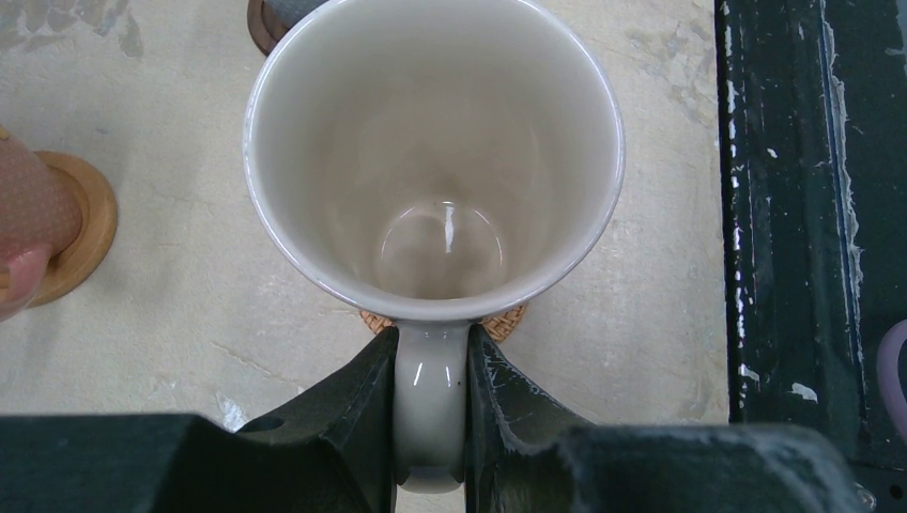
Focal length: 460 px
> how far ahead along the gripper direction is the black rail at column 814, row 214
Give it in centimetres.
around 11.5 centimetres
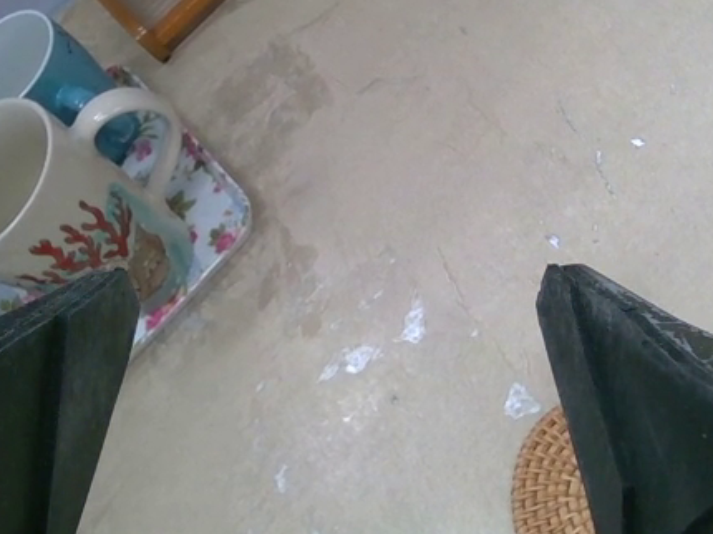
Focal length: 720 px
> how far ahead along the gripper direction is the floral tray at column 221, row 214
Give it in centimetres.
around 20.7 centimetres
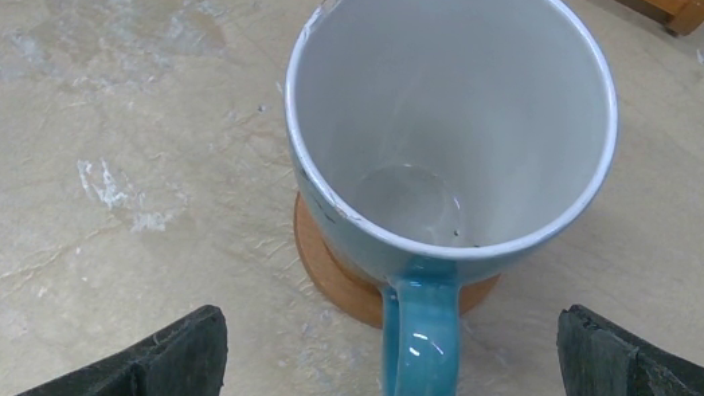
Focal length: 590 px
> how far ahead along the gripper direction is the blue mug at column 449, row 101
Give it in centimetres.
around 8.0 centimetres
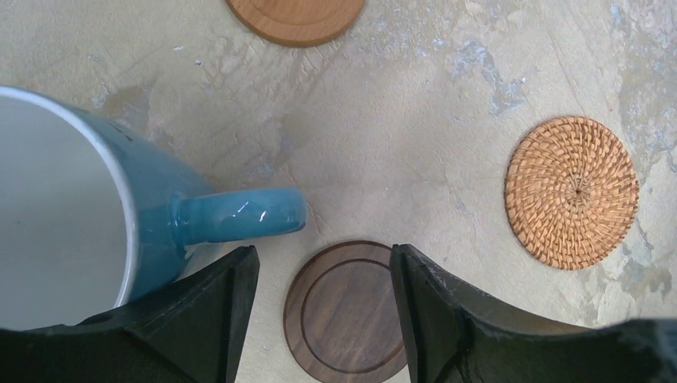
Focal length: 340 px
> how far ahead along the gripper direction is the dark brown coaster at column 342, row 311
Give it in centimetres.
around 0.6 centimetres
